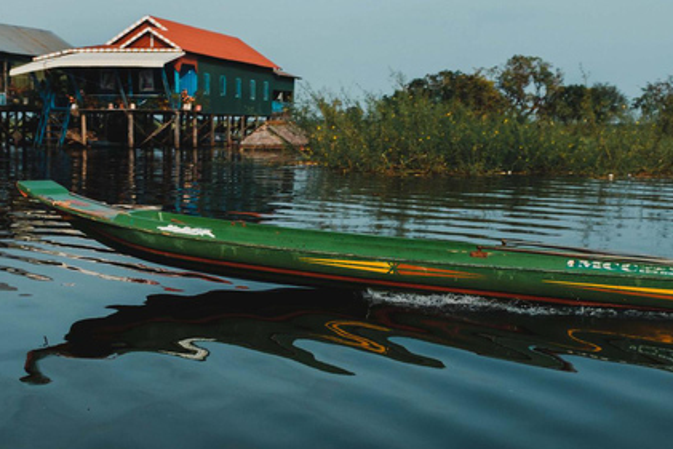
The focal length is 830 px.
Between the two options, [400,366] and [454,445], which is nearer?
[454,445]

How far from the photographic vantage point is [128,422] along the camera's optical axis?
15.4ft

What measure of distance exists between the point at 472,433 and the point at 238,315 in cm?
321

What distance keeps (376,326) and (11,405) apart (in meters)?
2.96

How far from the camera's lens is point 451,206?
14882 millimetres

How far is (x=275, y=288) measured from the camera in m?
8.45

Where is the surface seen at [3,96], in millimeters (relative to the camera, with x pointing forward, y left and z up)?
(39584, 15407, 5966)

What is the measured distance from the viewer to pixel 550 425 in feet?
15.2

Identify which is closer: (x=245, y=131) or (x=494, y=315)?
(x=494, y=315)

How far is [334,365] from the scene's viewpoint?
5789 mm

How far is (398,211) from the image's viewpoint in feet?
46.5

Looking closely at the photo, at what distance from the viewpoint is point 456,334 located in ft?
21.7

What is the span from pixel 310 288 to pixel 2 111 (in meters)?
35.9

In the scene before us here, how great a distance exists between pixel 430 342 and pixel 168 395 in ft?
7.05

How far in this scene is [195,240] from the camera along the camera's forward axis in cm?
771

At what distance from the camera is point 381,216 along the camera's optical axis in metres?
13.6

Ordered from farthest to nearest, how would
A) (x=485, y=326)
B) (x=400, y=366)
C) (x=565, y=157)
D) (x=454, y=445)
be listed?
(x=565, y=157) → (x=485, y=326) → (x=400, y=366) → (x=454, y=445)

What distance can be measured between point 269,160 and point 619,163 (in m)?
13.5

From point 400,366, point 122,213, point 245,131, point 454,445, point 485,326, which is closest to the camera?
point 454,445

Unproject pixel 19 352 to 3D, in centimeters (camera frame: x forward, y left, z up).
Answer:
(603, 222, -90)

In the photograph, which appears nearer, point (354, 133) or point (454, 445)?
point (454, 445)

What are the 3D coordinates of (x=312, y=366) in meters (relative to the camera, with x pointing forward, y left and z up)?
(5.76, 0.16, -0.98)

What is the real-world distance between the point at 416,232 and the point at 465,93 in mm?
31028
